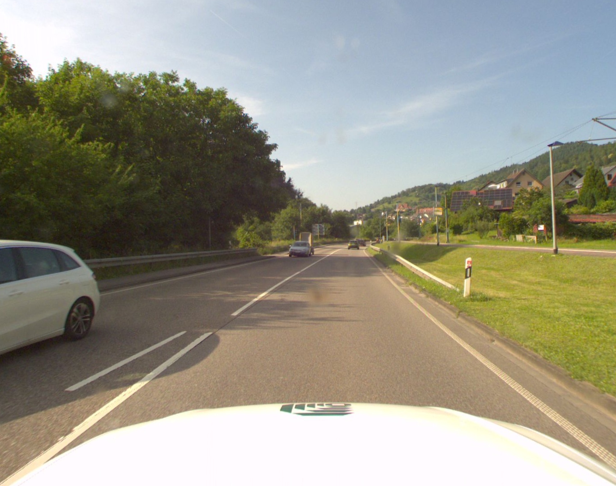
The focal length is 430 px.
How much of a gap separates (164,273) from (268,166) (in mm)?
15365

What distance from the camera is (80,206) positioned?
15387 mm

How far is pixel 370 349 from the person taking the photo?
6191 millimetres

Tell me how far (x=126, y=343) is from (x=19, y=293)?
1.60 m

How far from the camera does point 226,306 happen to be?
33.8ft

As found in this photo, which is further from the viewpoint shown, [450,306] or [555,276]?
[555,276]

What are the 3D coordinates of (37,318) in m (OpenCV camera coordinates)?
(-3.61, 0.99, 5.82)

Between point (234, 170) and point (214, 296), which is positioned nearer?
point (214, 296)

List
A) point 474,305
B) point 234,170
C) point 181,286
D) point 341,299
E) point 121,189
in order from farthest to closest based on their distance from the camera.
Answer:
point 234,170 > point 121,189 > point 181,286 > point 341,299 > point 474,305

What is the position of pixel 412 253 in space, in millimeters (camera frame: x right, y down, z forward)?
(8321, 778, 34631)

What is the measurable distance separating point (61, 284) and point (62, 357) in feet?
3.57

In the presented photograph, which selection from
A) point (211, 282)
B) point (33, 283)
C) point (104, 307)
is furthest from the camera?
point (211, 282)

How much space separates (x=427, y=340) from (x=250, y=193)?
95.0ft

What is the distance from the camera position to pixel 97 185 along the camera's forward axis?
18708 millimetres

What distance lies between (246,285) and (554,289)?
975 cm

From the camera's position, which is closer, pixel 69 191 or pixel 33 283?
pixel 33 283

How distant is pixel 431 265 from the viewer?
80.1 feet

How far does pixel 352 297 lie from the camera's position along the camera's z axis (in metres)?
11.9

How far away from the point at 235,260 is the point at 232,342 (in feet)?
79.7

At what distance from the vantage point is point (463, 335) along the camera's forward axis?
6959 millimetres

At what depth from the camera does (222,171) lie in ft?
91.5

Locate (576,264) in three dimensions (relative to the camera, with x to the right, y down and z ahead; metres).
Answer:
(9.65, 0.75, 15.57)

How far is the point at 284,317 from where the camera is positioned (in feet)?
28.9
